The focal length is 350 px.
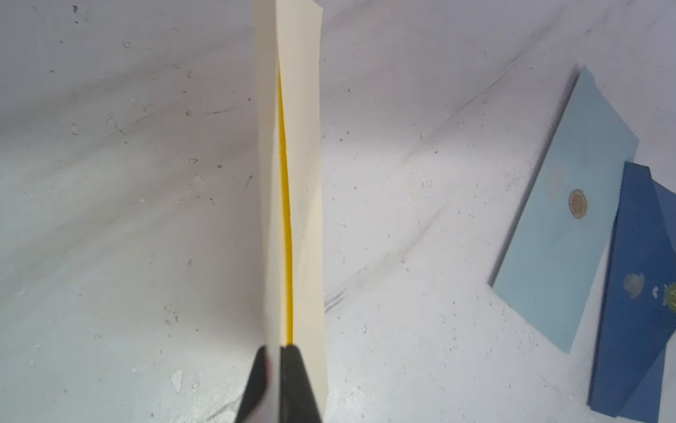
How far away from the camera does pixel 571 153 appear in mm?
360

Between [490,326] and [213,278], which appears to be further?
[490,326]

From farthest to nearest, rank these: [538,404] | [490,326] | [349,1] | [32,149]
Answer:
[538,404]
[490,326]
[349,1]
[32,149]

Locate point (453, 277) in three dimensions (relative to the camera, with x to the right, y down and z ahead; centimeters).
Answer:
(8.6, 4.6, 29.8)

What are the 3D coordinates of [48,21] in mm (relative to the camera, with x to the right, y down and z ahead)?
(-154, -94, 156)

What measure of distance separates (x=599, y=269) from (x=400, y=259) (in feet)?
0.76

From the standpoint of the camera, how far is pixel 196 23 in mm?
192

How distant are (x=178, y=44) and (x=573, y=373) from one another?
41.6 cm

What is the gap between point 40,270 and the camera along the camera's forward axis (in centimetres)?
16.4

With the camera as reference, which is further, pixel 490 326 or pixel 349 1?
pixel 490 326

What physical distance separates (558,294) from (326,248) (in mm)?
233

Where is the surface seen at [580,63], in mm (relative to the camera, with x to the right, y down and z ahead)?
(229, -135, 366)

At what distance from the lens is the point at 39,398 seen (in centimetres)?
16.8

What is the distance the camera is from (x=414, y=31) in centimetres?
27.1

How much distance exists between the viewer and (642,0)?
0.41m

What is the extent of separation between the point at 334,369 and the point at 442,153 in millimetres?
169

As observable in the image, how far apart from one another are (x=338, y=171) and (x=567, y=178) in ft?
0.78

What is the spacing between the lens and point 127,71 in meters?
0.18

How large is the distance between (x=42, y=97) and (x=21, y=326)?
0.362ft

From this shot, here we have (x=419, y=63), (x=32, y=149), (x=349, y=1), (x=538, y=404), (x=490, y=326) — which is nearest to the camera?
(x=32, y=149)

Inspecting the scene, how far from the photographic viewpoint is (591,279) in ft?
1.24

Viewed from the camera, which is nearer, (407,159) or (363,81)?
(363,81)

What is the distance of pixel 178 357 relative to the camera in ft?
0.66
